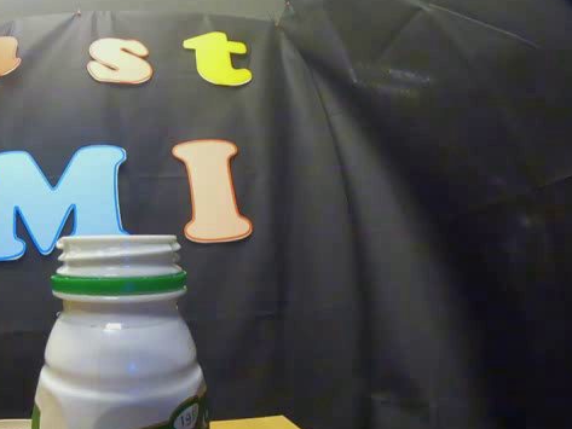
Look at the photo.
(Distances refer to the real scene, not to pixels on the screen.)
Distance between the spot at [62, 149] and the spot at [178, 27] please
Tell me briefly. Estimated: 67.6 centimeters.
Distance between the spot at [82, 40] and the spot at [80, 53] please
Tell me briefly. Estimated: 8.1 centimeters.
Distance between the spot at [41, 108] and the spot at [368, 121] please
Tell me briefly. Estimated: 84.5 centimeters.
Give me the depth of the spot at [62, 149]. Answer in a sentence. I'd say 87.9 centimeters.
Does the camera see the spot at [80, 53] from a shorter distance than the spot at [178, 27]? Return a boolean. true
